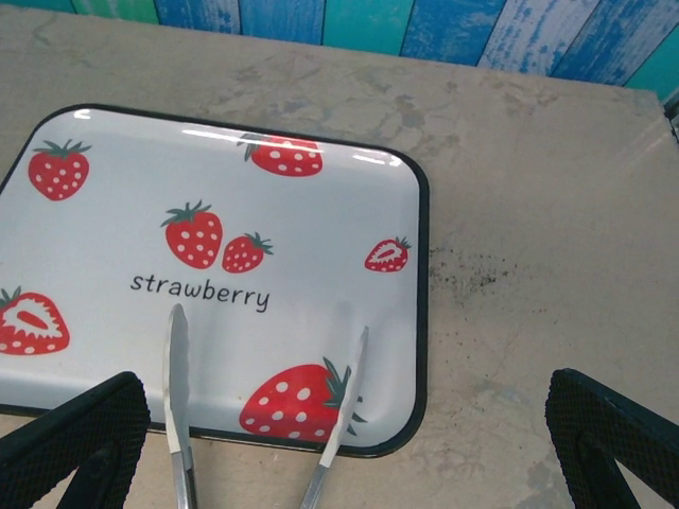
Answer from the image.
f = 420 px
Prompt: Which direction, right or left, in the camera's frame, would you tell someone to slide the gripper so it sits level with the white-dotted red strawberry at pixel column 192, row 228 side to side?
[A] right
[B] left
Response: [B]

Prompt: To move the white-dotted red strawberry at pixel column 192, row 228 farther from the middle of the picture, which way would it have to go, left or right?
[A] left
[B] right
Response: [A]

